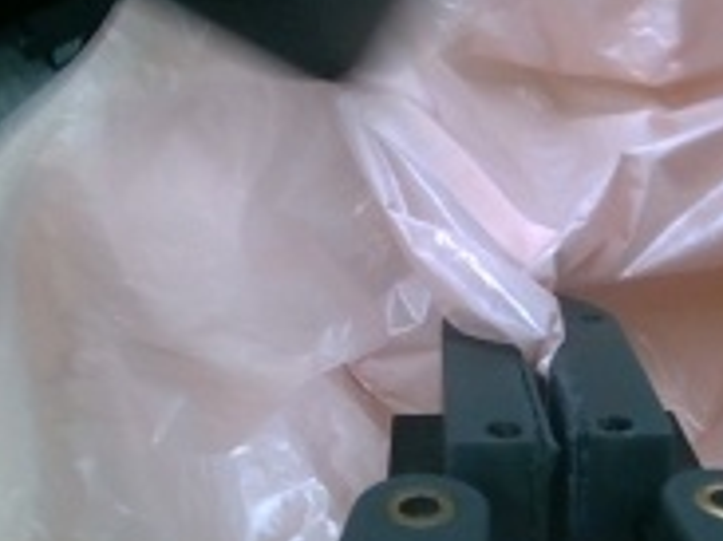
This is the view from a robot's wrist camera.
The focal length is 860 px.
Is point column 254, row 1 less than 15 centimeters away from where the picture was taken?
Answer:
Yes
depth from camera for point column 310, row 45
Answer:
8.6 centimeters
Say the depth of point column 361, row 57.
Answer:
8.7 centimeters
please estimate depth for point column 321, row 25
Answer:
8.4 centimeters
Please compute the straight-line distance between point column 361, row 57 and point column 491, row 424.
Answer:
3.9 centimeters
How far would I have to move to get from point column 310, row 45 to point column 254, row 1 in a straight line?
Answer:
0.7 centimeters
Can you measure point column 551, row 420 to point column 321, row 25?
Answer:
4.5 centimeters
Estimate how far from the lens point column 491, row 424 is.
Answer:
8.2 centimeters
